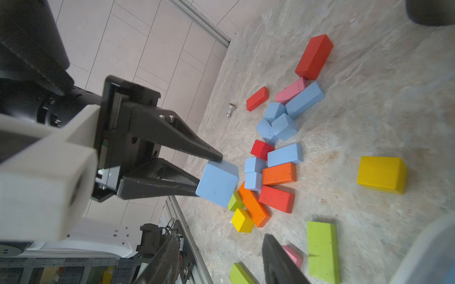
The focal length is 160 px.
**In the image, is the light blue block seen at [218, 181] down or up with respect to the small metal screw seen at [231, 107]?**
down

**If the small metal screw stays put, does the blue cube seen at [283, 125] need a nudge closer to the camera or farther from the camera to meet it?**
farther

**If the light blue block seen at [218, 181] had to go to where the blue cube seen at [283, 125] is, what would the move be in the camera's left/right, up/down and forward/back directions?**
right 4.5 in, up 2.6 in, forward 5.9 in

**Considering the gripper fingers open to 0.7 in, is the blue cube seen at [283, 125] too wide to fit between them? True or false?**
true

